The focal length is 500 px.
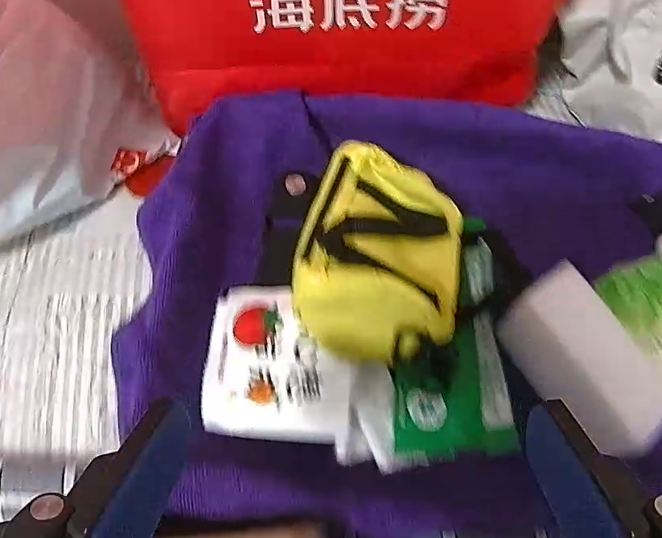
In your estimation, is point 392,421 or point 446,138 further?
point 446,138

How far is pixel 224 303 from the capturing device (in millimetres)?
223

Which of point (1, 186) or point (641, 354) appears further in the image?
point (1, 186)

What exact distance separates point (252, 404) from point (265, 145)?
13.8cm

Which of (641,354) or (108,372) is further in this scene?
(108,372)

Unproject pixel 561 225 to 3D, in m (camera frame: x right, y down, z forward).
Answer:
(0.131, -0.025, 0.260)

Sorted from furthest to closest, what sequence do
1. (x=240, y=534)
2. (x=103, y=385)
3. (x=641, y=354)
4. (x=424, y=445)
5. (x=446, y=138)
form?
(x=446, y=138) → (x=103, y=385) → (x=424, y=445) → (x=641, y=354) → (x=240, y=534)

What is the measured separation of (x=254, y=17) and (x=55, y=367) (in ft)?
0.671

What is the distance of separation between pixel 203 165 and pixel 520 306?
6.49 inches

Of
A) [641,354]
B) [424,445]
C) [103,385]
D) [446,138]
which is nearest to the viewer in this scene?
[641,354]

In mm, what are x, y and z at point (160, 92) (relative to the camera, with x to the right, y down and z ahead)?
(-101, -103, 265)

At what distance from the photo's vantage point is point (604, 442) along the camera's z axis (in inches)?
6.61

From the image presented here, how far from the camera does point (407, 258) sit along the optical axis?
0.693ft

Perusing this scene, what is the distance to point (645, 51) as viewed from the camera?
23.3 centimetres

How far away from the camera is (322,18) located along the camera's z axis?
8.74 inches

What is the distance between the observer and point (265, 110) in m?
0.256

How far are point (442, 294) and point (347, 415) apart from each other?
65 millimetres

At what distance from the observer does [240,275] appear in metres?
0.240

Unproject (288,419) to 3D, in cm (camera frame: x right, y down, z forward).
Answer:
(-1.7, 6.0, 19.0)

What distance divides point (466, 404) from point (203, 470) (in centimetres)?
11.6

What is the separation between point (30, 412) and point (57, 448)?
0.083 feet

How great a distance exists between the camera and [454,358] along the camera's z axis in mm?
217

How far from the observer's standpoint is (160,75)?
25.4 centimetres
